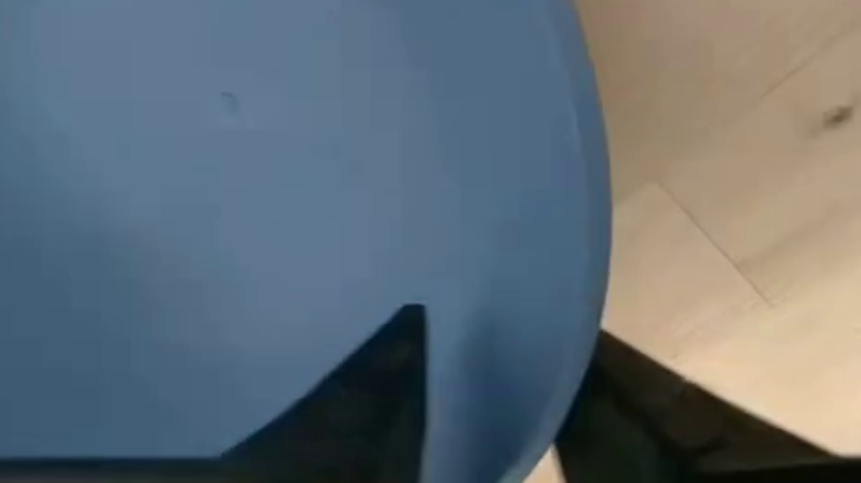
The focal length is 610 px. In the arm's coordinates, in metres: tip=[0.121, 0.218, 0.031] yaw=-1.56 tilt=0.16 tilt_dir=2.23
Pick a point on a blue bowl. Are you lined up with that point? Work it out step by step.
Blue bowl: at (188, 152)
Going straight down, the gripper lands at: (491, 338)
Offset right in the image ≈ -0.080 m
Offset up in the image ≈ 0.017 m
Image right, in the arm's axes = (cos(yaw), sin(yaw)) = (cos(-1.56), sin(-1.56)) = (0.011, -1.000)
Image up, in the arm's axes = (-sin(yaw), cos(yaw)) = (1.000, 0.011)
Move = offset right × image right + offset up × image up = -0.080 × (0.011, -1.000) + 0.017 × (1.000, 0.011) = (0.016, 0.080) m
New position = tip + move = (0.121, 0.218) + (0.016, 0.080) = (0.137, 0.298) m
Length of the move = √(0.016² + 0.080²) = 0.082 m
Lined up (within 0.02 m)? 0.082 ≥ 0.02, so no
